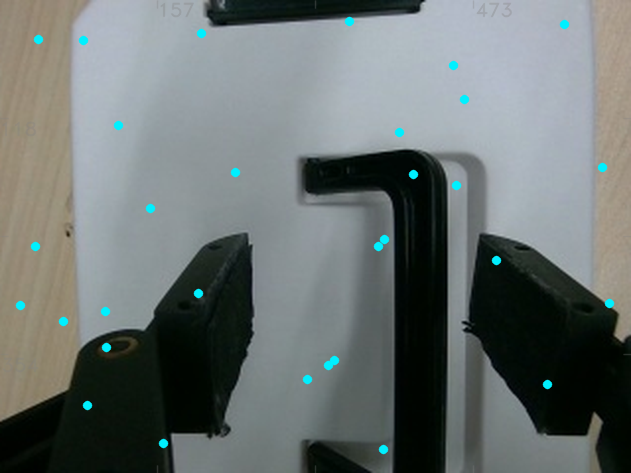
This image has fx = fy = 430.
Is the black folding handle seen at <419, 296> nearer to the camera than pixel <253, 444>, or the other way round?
black folding handle seen at <419, 296>
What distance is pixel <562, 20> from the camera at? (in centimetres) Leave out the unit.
13.0
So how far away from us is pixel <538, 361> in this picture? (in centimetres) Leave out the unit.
7.6
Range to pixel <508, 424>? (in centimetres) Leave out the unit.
14.0
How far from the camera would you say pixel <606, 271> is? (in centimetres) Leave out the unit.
15.6
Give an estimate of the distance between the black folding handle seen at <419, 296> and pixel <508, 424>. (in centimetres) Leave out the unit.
6.7
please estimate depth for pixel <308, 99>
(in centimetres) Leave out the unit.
13.9
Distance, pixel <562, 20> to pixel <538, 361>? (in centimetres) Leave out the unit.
11.1
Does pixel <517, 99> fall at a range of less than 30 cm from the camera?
Yes.
